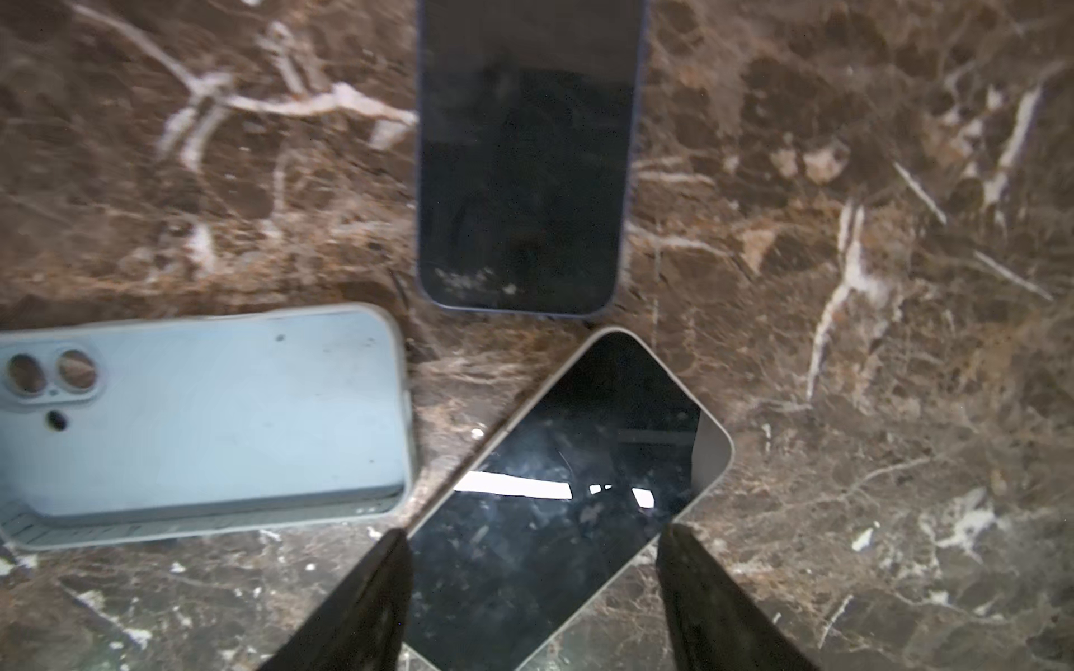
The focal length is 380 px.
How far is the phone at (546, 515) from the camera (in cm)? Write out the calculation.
Actual span ≈ 7.2 cm
Edges: (484, 452), (610, 580)
Span in pixels = √((610 - 484)² + (580 - 452)²) = 180 px
Depth = focal length × actual span / span in pixels = 380 × 7.2 / 180 = 15.2 cm
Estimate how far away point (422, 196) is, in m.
0.125
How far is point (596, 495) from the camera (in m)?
0.144
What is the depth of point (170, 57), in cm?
12.1
